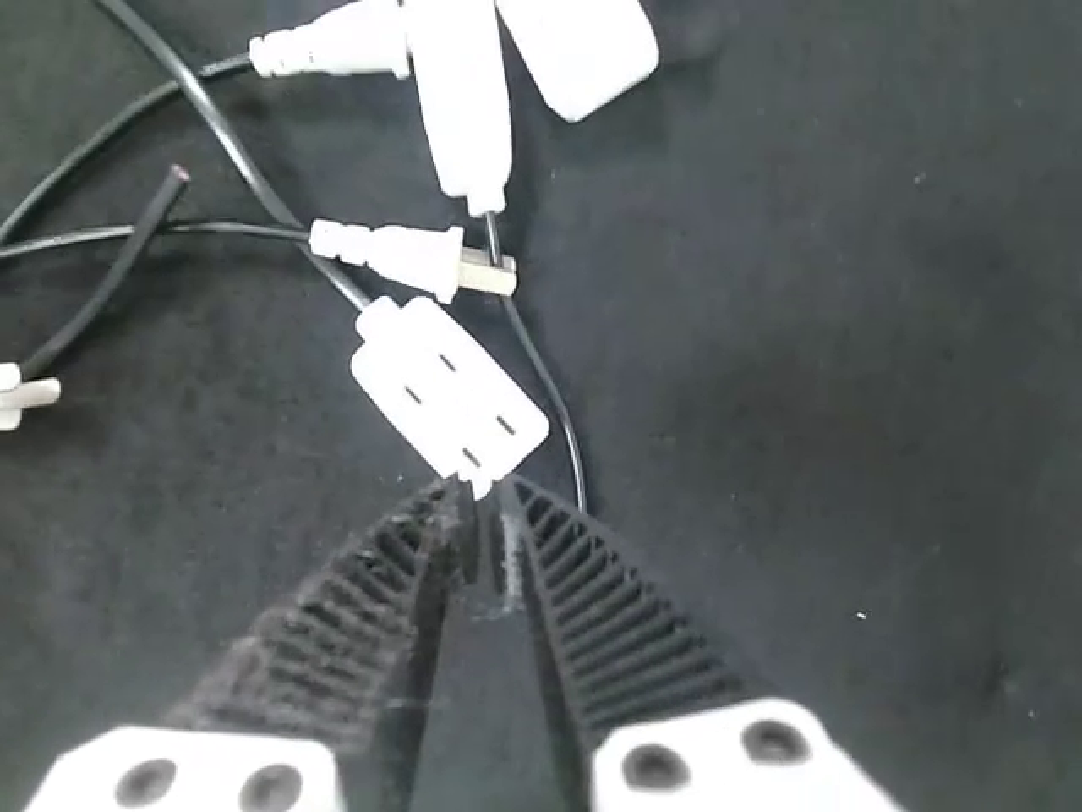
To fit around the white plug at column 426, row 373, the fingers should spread 1.2 in.
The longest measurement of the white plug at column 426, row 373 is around 2.3 in.
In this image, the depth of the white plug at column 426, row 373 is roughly 7.6 in.
